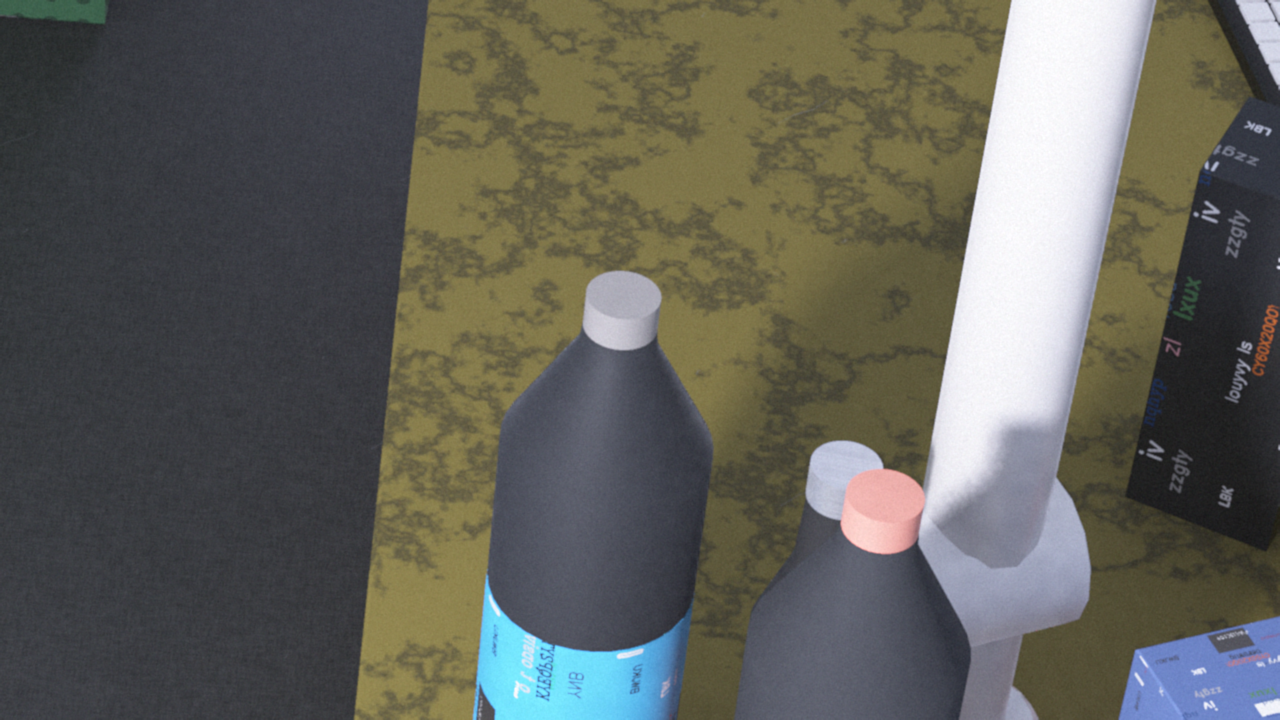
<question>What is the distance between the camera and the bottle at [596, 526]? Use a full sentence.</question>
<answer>The camera's distance to the bottle at [596, 526] comes out to 5.4 feet.</answer>
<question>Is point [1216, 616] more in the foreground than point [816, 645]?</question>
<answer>Nope.</answer>
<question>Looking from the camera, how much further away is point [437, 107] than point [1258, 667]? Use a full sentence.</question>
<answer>Measured from the camera, point [437, 107] sits behind point [1258, 667] by 2.0 feet.</answer>
